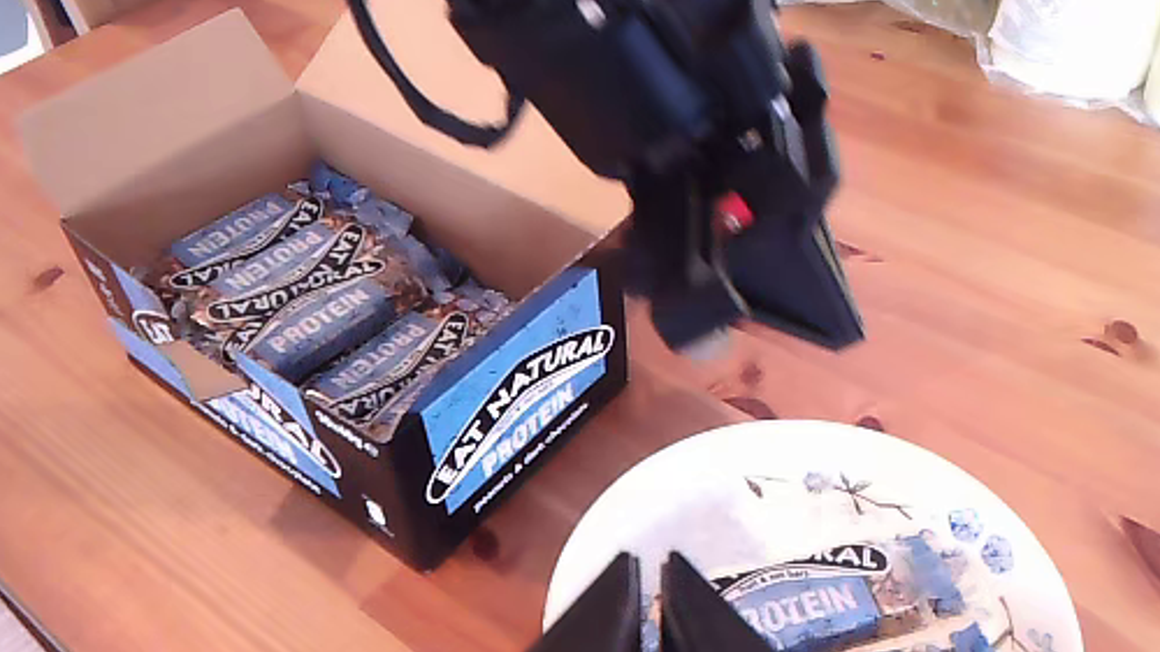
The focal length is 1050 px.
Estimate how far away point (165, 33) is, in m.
0.830
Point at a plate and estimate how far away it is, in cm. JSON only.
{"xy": [743, 497], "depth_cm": 45.4}
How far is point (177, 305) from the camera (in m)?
0.522
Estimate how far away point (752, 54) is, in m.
0.238
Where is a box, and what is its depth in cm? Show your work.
Position in the image: (196, 126)
Edges: (71, 91), (564, 439)
Size in the image = √((564 − 71)² + (439 − 91)²) = 603 px
Physical size ≈ 29.2 cm
Distance from the camera = focal length × physical size ÷ size in the image = 1050 × 29.2 ÷ 603 = 50.8 cm
